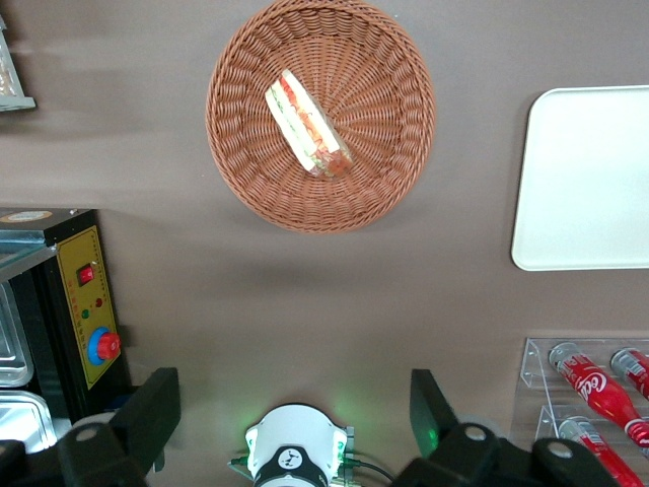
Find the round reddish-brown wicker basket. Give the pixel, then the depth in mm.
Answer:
[375, 172], 559 mm

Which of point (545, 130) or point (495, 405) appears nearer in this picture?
point (545, 130)

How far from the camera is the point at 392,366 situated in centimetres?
69.1

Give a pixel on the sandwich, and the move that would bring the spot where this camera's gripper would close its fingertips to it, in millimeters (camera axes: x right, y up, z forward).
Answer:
(307, 126), offset (-11, 196, 296)

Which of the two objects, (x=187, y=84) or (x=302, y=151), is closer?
(x=302, y=151)

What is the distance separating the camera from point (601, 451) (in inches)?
23.80

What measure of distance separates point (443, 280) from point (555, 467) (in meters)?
0.560

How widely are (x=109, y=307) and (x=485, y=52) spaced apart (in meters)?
0.681

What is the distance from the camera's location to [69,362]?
549mm

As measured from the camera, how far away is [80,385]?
57.3 cm

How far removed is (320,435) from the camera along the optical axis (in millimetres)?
667

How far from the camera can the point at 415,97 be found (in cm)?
50.0

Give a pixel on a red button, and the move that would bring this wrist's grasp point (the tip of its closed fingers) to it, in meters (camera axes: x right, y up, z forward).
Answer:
(109,346), offset (-0.335, -0.103, 0.458)

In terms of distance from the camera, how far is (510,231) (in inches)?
23.70

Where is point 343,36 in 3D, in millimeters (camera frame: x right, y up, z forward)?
(21, 274, 504)

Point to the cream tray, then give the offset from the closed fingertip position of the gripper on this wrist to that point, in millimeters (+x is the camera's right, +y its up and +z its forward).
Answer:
(588, 184), offset (396, 147, 410)

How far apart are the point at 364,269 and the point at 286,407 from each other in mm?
292

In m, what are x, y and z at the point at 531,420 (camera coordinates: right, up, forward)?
(0.380, -0.319, 0.725)

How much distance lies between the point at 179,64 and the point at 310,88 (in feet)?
0.599

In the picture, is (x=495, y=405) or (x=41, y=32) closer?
(x=41, y=32)

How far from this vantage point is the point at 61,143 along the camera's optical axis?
57.1cm
